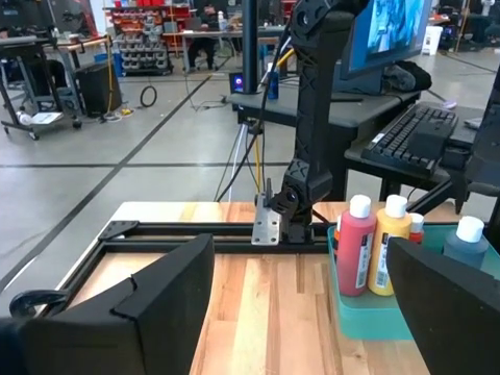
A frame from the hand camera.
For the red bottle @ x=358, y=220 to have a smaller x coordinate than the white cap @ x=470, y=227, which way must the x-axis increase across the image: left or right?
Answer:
right
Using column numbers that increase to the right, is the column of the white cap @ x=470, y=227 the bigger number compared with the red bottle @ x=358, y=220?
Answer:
yes
